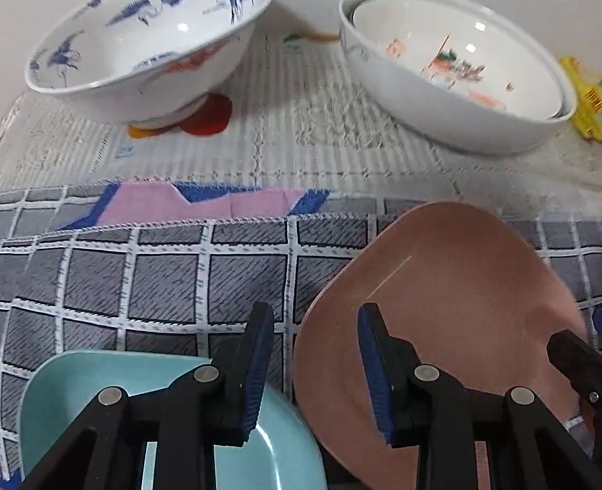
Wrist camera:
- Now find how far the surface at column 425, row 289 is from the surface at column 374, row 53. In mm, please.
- 131 mm
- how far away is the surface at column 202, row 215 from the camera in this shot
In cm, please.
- 16.6 cm
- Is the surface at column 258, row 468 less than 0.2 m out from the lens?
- yes
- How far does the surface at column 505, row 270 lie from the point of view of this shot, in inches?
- 5.9 in
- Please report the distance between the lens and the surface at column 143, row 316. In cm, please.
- 14.2 cm
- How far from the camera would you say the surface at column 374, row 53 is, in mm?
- 155 mm
